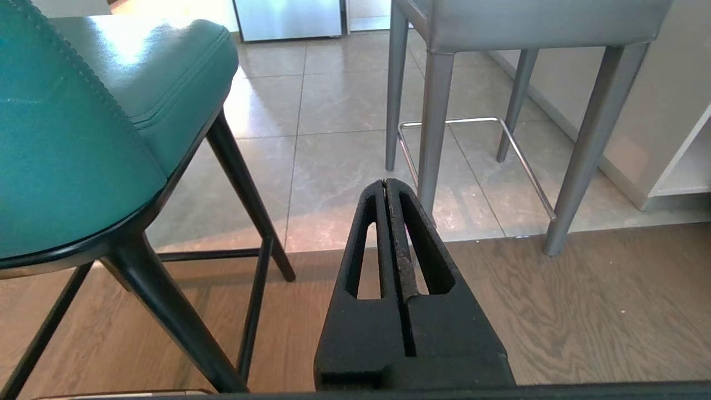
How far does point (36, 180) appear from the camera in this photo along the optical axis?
223mm

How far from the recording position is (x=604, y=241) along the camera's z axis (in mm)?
980

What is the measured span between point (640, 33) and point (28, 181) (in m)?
0.810

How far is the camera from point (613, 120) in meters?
0.685

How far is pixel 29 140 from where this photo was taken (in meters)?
0.208

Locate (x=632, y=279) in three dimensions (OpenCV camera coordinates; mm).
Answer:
(685, 195, 890)

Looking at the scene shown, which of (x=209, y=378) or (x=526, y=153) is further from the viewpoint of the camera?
(x=526, y=153)

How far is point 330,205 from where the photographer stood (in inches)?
44.37

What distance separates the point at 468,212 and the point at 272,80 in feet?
4.181

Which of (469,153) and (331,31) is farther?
(331,31)

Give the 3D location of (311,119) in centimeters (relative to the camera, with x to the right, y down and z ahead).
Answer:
(-20.9, -35.1, 152.9)

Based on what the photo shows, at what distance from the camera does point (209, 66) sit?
0.415 metres

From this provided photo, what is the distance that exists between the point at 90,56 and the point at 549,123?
1.519m

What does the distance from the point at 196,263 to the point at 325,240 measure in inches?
14.03

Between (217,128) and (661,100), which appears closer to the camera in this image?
(217,128)

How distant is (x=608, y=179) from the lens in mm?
1173

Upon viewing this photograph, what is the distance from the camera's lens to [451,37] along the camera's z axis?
1.894ft

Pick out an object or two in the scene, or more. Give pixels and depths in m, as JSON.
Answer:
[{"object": "teal stool", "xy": [83, 127], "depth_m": 0.231}, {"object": "grey stool", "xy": [528, 21], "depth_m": 0.567}, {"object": "wooden floor", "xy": [583, 310], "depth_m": 0.829}]
